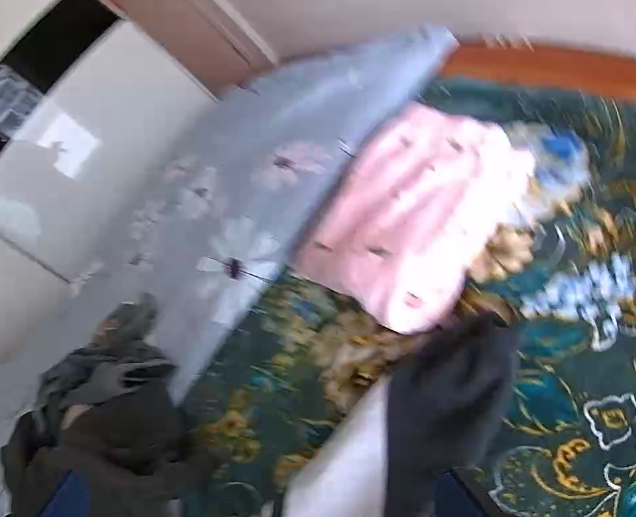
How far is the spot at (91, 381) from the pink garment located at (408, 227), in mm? They're about 492 mm apart.
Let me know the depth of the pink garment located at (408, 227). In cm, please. 45.4 cm, roughly.
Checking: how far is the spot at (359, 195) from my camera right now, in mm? The depth is 540 mm.
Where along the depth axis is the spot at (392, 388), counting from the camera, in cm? About 38.3 cm from the camera.
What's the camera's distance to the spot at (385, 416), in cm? Somewhere near 37.1 cm.
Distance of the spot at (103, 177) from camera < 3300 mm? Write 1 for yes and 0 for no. 1
